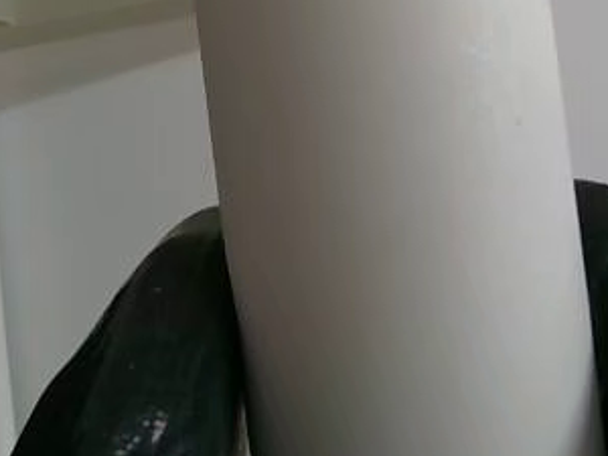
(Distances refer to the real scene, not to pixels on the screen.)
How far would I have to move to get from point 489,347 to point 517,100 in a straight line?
about 0.8 inches
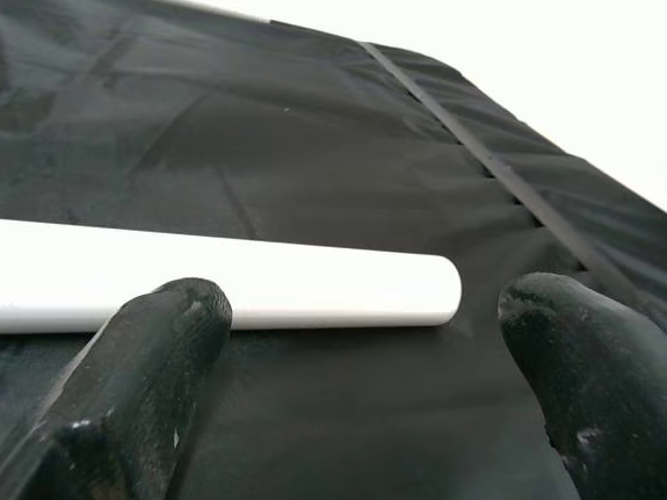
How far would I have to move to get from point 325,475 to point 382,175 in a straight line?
about 7.3 inches
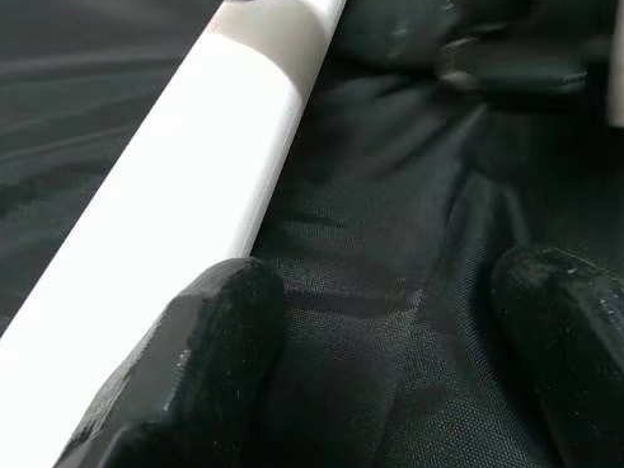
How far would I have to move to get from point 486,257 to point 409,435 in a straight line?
about 1.6 inches
